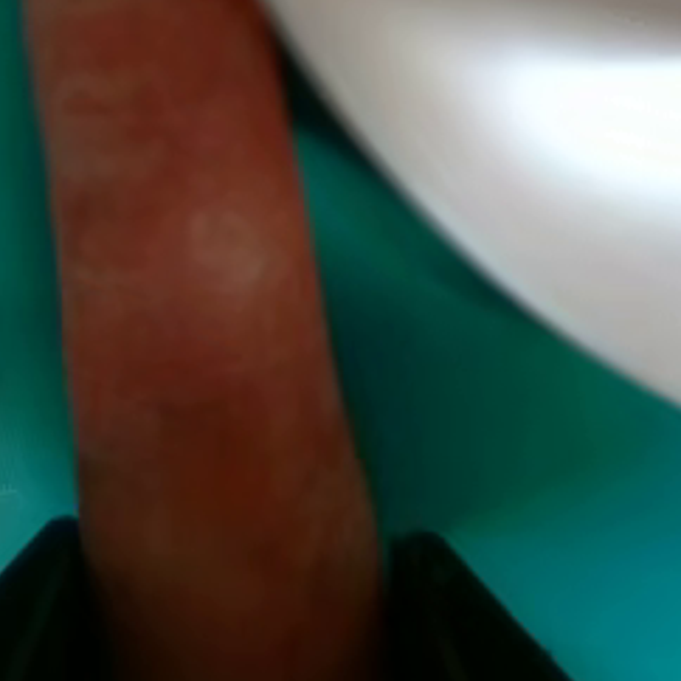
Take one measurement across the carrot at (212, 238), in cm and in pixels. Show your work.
Physical span ≈ 2.4 cm
Endpoints: (60, 258), (308, 227)
Span in pixels = √((308 − 60)² + (258 − 227)²) = 250 px
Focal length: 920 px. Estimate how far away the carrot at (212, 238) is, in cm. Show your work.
Distance = focal length × physical span ÷ span in pixels = 920 × 2.4 ÷ 250 = 8.8 cm
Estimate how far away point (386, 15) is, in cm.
8.3
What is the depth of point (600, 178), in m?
0.088
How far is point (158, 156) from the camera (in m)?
0.082
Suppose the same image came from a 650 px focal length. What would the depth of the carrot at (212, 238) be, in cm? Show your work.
Distance = focal length × physical span ÷ span in pixels = 650 × 2.4 ÷ 250 = 6.2 cm
